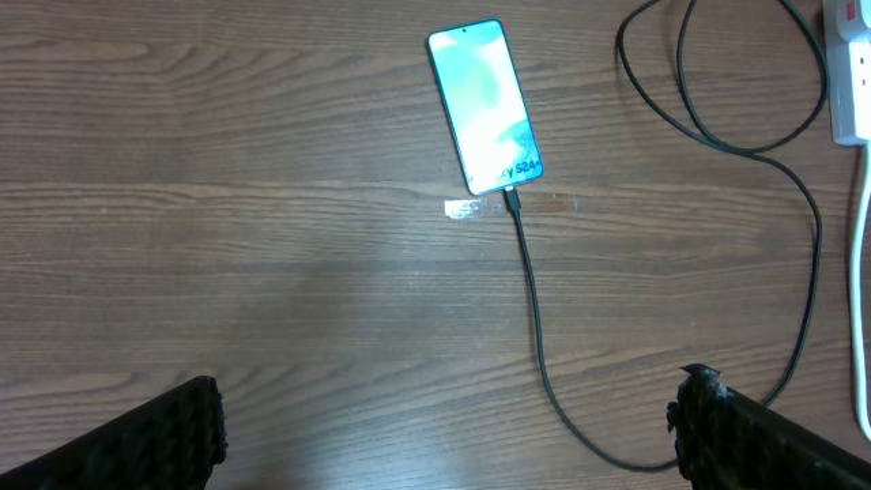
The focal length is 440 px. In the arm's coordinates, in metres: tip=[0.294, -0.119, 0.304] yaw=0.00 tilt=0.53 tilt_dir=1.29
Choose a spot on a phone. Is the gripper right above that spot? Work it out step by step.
Phone: at (470, 53)
Where the gripper would land: (380, 299)
Gap right in the picture ≈ 0.079 m
Gap up in the picture ≈ 0.230 m
Picture right, in the arm's axes = (cos(yaw), sin(yaw)) = (cos(0.00), sin(0.00)) = (1.000, 0.000)
Picture up, in the arm's axes = (-sin(yaw), cos(yaw)) = (0.000, 1.000)
Move = gap right × picture right + gap up × picture up = 0.079 × (1.000, 0.000) + 0.230 × (0.000, 1.000) = (0.079, 0.230) m
New position = tip + move = (0.294, -0.119) + (0.079, 0.230) = (0.373, 0.111) m
Distance to move = √(0.079² + 0.230²) = 0.243 m
Lined up (within 0.02 m)? 0.243 ≥ 0.02, so no
